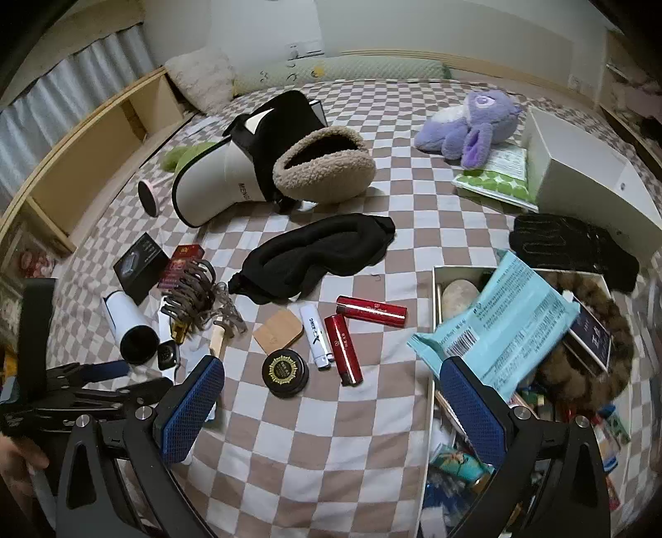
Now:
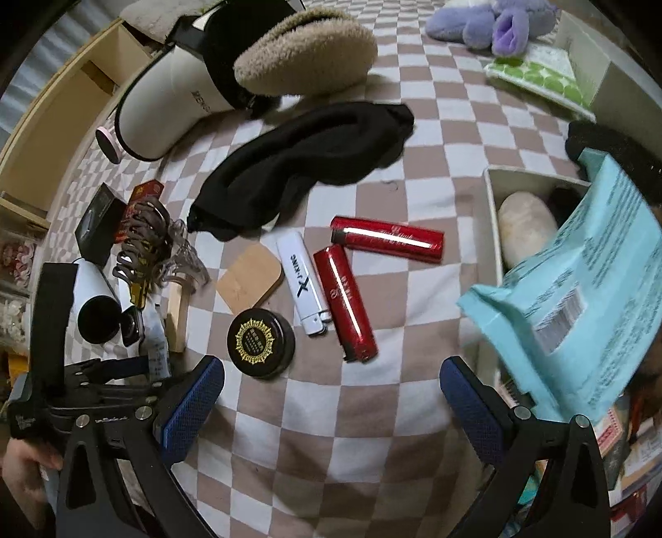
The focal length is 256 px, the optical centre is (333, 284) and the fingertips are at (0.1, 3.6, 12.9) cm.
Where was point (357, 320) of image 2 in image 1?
[350, 360]
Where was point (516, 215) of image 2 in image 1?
[451, 294]
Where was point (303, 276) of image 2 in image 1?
[317, 332]
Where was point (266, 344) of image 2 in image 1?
[291, 371]
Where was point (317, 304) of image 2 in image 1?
[325, 349]
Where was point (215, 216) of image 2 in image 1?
[259, 287]
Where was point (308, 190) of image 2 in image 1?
[321, 277]
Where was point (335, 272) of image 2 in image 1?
[337, 330]
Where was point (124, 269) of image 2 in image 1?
[174, 310]
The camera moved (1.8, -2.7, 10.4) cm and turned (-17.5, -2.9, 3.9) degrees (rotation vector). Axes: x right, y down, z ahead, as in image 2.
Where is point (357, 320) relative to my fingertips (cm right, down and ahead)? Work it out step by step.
Match in image 1: (350, 360)
Lens distortion: too large to triangulate
Estimated depth ≈ 16.1 cm
Right of the camera = (x - centre x) × depth / focal length = (357 - 333) × 16.1 / 256 = 1.5 cm
Down from the camera = (y - centre y) × depth / focal length = (320 - 284) × 16.1 / 256 = 2.3 cm
Offset = (right, down, depth) - fingertips = (1.5, 2.3, 16.1) - (0.1, 3.6, 12.9) = (1.4, -1.3, 3.2) cm
Is that point where the fingertips would close? no
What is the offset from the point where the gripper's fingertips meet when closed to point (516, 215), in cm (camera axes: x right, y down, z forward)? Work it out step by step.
Match in image 1: (451, 294)
Lens distortion: too large to triangulate
Estimated depth ≈ 12.5 cm
Right of the camera ≈ 11.3 cm
Down from the camera ≈ -4.3 cm
Offset = (right, down, depth) - fingertips = (11.3, -4.3, 12.5) - (0.1, 3.6, 12.9) = (11.2, -7.9, -0.4) cm
Is that point where the fingertips would close? no
